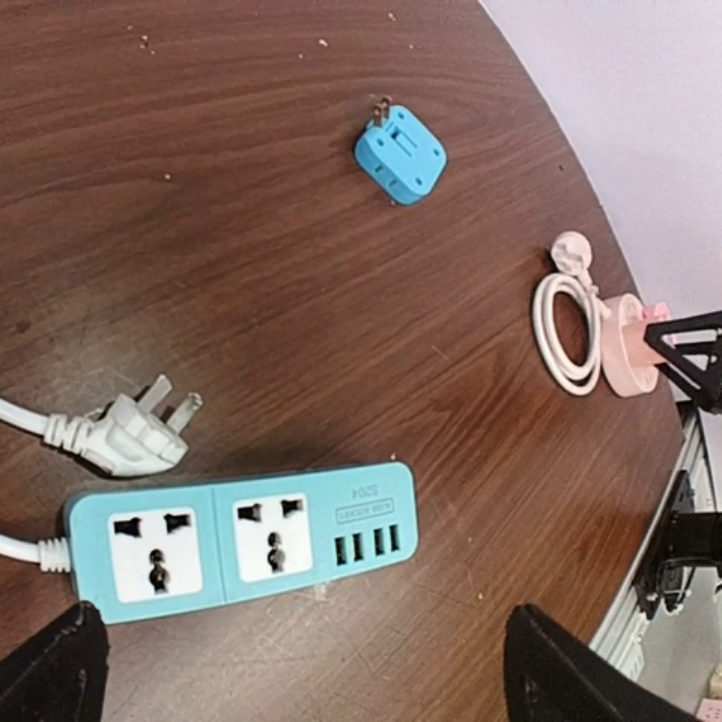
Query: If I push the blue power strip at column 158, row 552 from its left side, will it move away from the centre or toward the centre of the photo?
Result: toward the centre
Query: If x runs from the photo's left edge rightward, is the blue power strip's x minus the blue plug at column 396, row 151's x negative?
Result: yes
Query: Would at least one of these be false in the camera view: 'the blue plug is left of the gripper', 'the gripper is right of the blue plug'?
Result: yes
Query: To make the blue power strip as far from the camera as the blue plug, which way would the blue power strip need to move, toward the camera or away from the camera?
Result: away from the camera
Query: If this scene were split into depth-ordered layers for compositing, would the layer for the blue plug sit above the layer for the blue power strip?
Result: no
